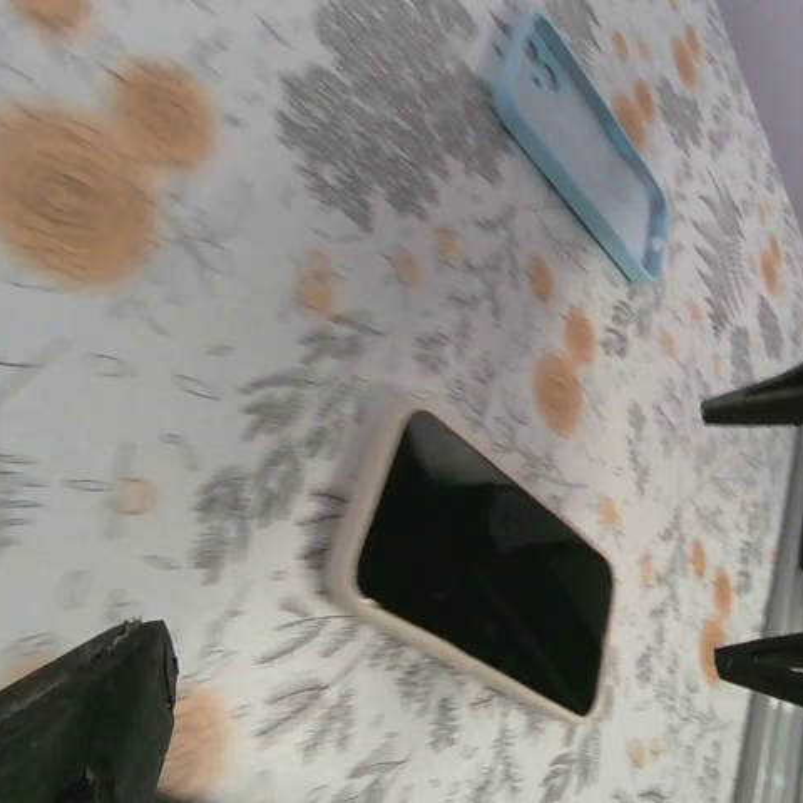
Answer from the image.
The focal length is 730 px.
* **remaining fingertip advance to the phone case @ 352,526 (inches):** 4.7
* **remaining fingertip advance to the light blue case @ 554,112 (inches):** 13.4
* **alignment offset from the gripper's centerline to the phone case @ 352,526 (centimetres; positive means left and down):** 4.5, 6.3
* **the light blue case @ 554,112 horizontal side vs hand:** right
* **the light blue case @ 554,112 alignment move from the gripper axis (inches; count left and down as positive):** -1.3, -1.9
